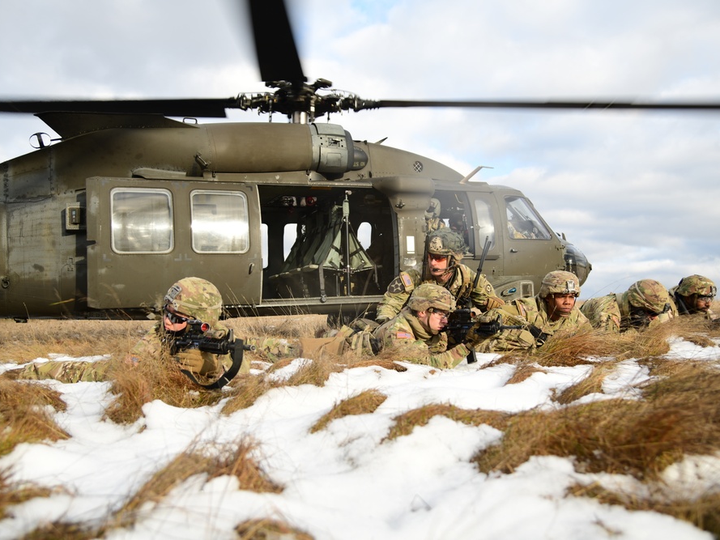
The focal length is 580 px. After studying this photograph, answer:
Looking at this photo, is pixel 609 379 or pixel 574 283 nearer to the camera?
pixel 609 379

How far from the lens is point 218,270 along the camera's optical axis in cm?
655

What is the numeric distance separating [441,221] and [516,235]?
109 centimetres

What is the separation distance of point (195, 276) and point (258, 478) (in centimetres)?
485

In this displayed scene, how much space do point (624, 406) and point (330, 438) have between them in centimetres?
124

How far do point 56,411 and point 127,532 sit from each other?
189cm

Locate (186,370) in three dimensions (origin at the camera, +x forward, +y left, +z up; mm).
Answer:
(3645, 1092, -632)

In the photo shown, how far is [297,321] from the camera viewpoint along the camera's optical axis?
356 inches

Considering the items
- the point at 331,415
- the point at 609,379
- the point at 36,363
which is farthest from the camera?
the point at 36,363

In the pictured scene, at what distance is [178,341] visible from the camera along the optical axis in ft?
12.7

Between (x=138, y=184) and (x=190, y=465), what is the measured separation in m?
5.00

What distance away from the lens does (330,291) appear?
322 inches

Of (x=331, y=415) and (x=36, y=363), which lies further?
(x=36, y=363)

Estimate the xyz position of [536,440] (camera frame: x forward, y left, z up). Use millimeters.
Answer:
(2112, -640, -620)

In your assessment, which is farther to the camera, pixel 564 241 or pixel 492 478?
pixel 564 241

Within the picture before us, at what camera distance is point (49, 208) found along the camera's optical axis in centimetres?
633

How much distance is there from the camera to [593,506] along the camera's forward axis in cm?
172

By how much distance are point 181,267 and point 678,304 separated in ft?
19.8

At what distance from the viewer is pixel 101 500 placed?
1859mm

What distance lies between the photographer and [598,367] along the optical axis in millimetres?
3715

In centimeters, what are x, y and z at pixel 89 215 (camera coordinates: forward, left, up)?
(608, 285, 57)

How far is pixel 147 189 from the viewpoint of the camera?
641 centimetres

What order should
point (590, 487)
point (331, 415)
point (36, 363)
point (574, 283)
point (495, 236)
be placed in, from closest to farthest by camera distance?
point (590, 487), point (331, 415), point (36, 363), point (574, 283), point (495, 236)
